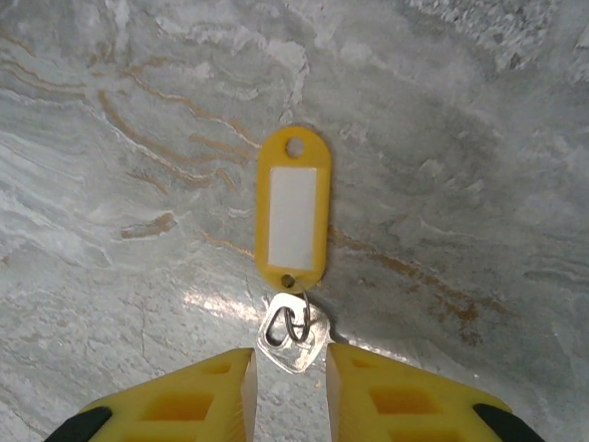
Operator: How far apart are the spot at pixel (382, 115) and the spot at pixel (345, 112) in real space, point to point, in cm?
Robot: Roughly 1.0 cm.
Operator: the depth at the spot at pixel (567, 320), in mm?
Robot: Depth: 97 mm.
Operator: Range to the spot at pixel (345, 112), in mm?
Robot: About 107 mm.
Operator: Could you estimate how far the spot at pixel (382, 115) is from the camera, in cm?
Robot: Depth: 10.4 cm.
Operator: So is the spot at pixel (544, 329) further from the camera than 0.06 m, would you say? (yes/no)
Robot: Yes.
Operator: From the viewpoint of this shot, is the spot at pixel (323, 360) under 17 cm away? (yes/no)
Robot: Yes.
